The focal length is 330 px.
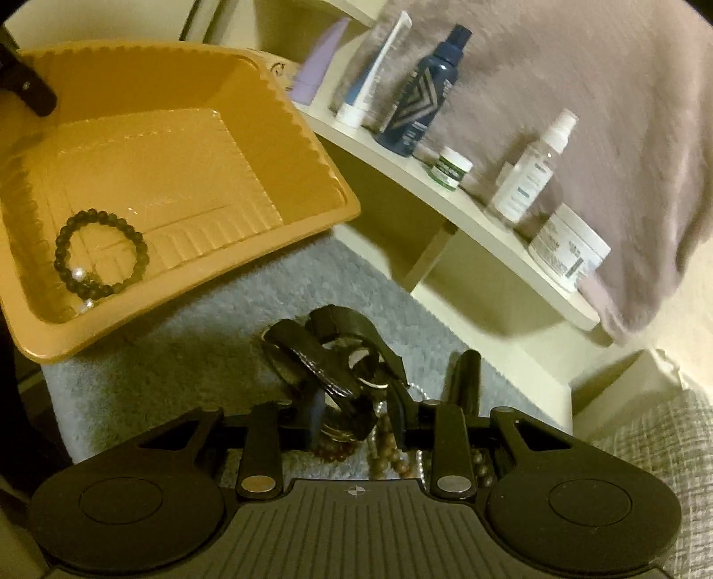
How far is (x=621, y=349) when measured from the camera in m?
0.312

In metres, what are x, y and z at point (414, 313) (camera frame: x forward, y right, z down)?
(0.287, 0.054, 0.005)

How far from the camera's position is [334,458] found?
16.2cm

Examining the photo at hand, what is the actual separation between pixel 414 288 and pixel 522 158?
6.17 inches

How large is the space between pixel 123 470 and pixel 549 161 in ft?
1.059

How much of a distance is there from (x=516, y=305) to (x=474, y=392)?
0.551ft

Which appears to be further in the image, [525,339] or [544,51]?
[525,339]

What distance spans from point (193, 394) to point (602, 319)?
1.180 feet

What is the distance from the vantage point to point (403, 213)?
0.358 m

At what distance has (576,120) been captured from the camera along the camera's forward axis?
8.09 inches

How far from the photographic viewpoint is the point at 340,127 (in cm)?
28.9

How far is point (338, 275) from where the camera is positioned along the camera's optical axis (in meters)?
0.278

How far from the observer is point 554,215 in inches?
9.70

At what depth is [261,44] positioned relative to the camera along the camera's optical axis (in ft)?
1.055

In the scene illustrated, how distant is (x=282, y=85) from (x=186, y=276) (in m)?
0.309

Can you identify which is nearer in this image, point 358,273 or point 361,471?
point 361,471

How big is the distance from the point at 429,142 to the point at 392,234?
115 mm

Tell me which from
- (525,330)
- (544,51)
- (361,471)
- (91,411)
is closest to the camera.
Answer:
(91,411)

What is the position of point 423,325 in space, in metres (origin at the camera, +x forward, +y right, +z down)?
(0.280, 0.061, 0.015)

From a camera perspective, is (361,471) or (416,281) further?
(416,281)

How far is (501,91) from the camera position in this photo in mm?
249

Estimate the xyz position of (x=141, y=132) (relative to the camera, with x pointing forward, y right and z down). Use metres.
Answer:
(0.216, -0.179, -0.150)

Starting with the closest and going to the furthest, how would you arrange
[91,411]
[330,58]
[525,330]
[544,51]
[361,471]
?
[91,411], [361,471], [544,51], [330,58], [525,330]
